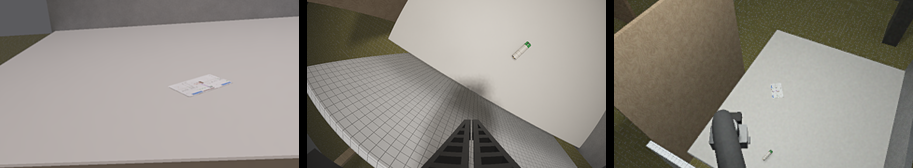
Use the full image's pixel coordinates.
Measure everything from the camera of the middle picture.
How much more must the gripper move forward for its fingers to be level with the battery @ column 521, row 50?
211 millimeters
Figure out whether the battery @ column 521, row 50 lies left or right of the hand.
Right
